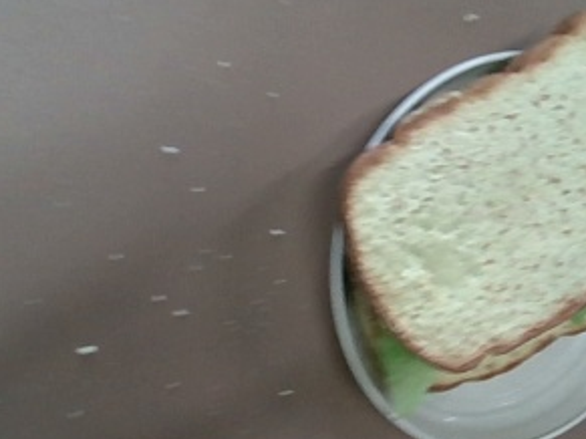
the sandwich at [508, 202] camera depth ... 13.1 in
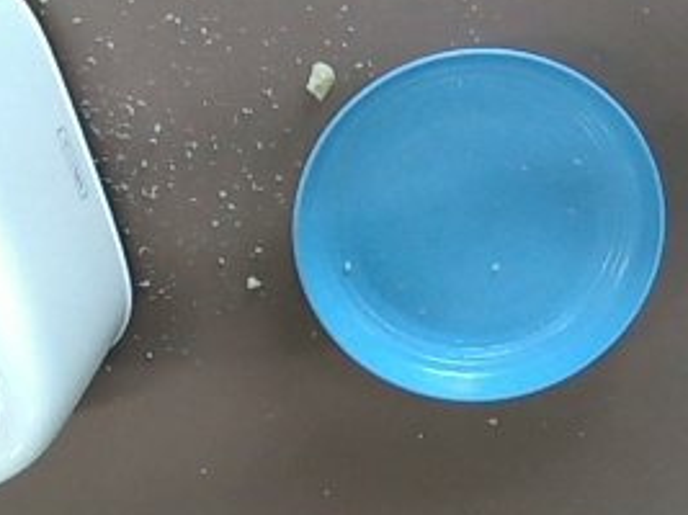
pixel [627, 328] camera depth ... 22.8 in
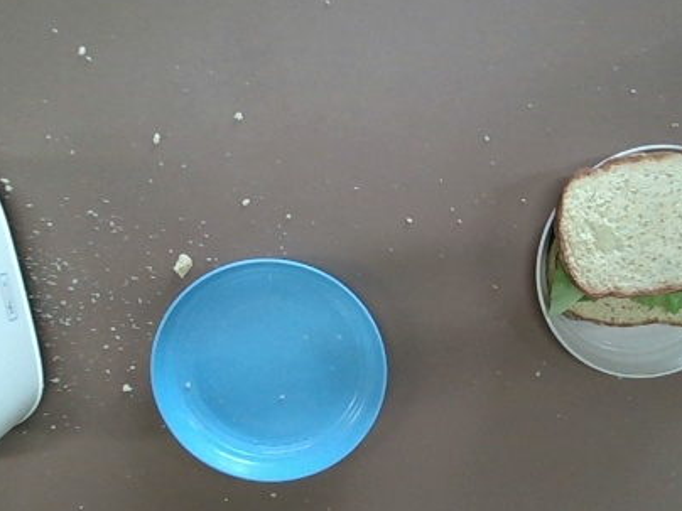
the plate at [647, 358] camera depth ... 22.5 in
